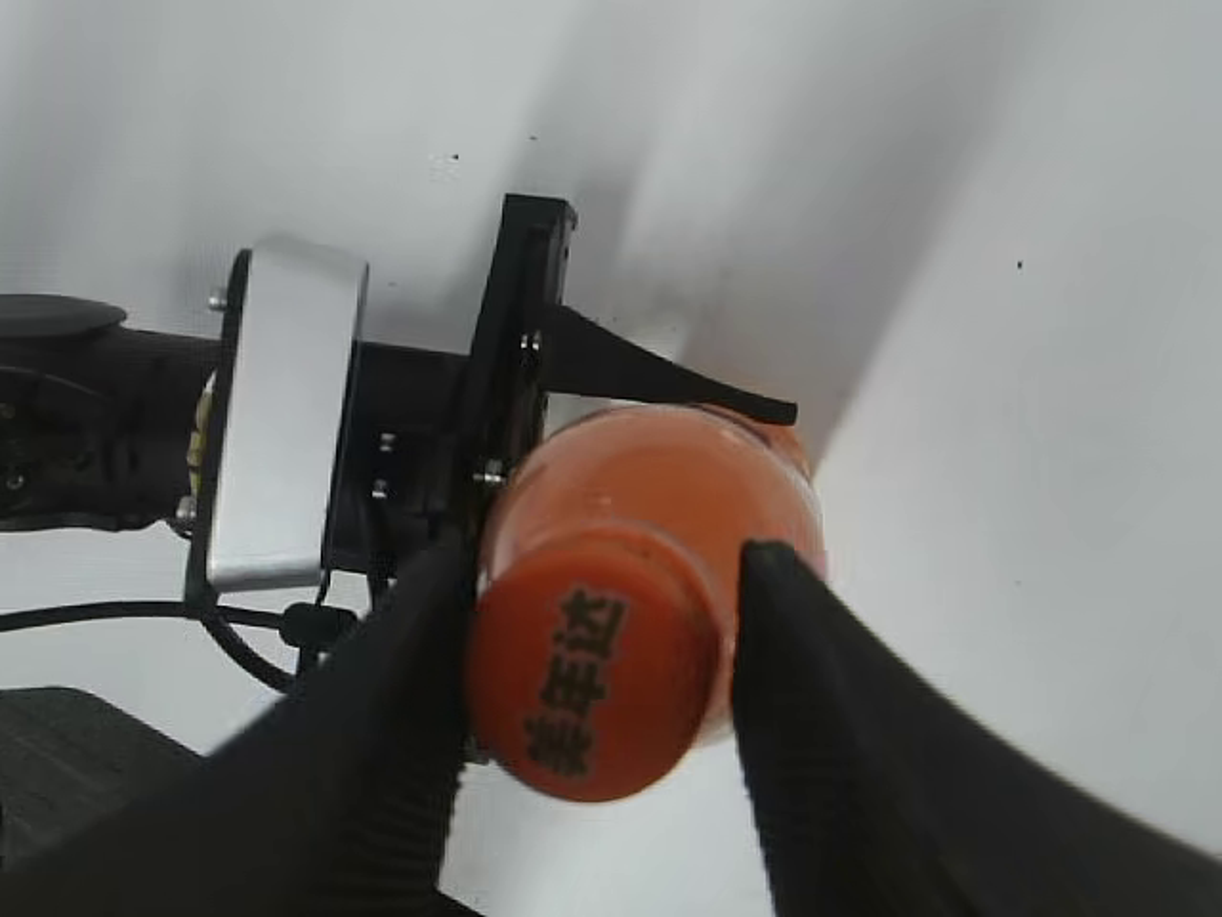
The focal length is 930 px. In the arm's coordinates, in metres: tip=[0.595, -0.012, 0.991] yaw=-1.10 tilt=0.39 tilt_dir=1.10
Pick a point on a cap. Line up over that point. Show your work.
Cap: pixel (596, 660)
Where the gripper would land: (606, 620)
Error right in the image ≈ 0.002 m
Error up in the image ≈ 0.001 m
Image right, in the arm's axes = (cos(yaw), sin(yaw)) = (cos(-1.10), sin(-1.10)) = (0.454, -0.891)
Image up, in the arm's axes = (-sin(yaw), cos(yaw)) = (0.891, 0.454)
Move = error right · image right + error up · image up = 0.002 · (0.454, -0.891) + 0.001 · (0.891, 0.454) = (0.002, -0.001) m
Target = tip + move = (0.595, -0.012) + (0.002, -0.001) = (0.597, -0.013) m
Length of the move = √(0.002² + (-0.001)²) = 0.002 m
Lined up before the move (within 0.02 m)? 0.002 < 0.02, so yes
